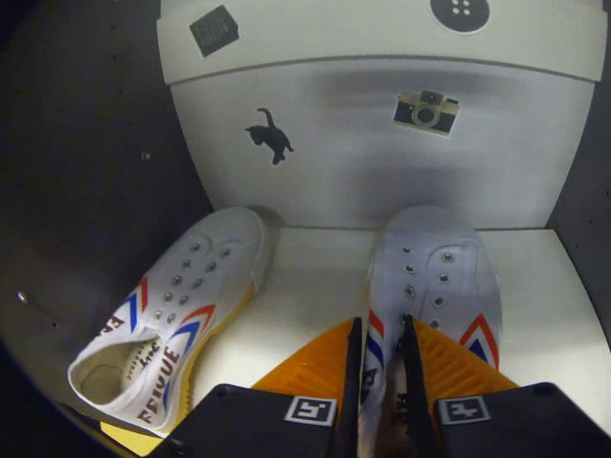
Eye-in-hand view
Query: the depth at the smooth white laminate shoe cabinet at column 361, row 170? [cm] Tell me briefly.
Result: I'd estimate 23.3cm.
Query: distance camera the surface at column 447, row 169
[cm] Tell me briefly.
Result: That's 21.0cm.
Query: distance from camera to the yellowish rubber sole at column 186, row 389? [cm] Tell me briefly.
Result: Around 15.2cm.
Query: How far away does the surface at column 379, row 191 sit from the point where this was shot? [cm] Tell me briefly.
Result: Close to 24.3cm.
